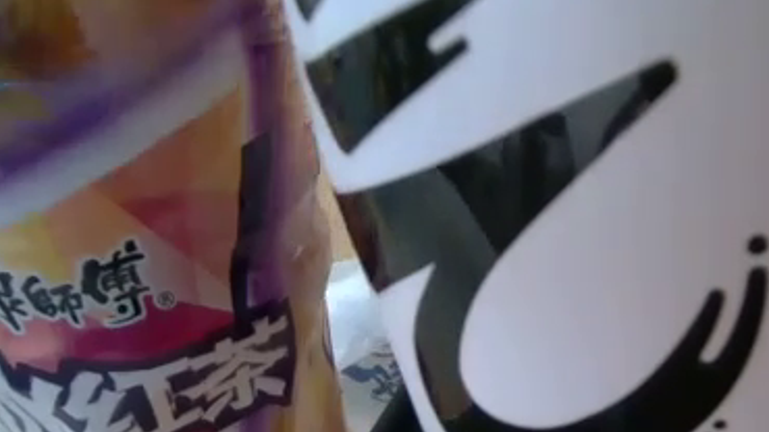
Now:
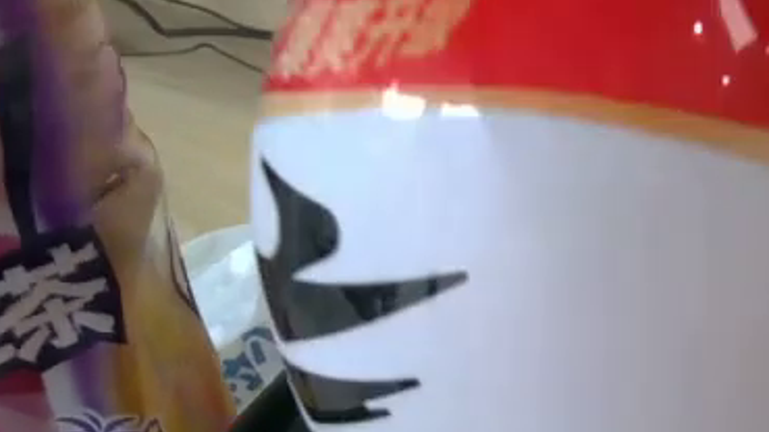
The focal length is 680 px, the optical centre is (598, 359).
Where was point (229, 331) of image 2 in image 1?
hidden
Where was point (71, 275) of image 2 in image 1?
[264, 344]
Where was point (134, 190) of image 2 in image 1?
[316, 264]
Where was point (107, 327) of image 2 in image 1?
[278, 390]
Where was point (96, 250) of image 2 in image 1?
[287, 321]
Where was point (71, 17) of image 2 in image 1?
[298, 115]
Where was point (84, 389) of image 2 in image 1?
out of view
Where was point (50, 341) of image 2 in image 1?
[231, 404]
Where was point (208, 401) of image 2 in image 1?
out of view
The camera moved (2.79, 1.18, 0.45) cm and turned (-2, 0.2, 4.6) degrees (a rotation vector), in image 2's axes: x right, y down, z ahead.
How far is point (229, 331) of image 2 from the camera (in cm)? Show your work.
In image 1: hidden, so can't triangulate
Depth by eye ≈ 22.8 cm
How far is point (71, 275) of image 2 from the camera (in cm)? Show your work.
In image 1: (264, 344)
Lens distortion: small
Corrected for the turn = (264, 344) rotated by (2, -0.2, -4.6) degrees = (260, 347)
Disparity in x = 260 - 71 = 189 px
Pixels from centre = 260 - 598 = -338 px
Depth = (focal length · move right - pixels from centre · move ahead) / disparity = (680 · 2.79 - (-338) · 0.45) / 189 = (1897.2 - (-152.1)) / 189 = 2049.3 / 189 = 10.8 cm
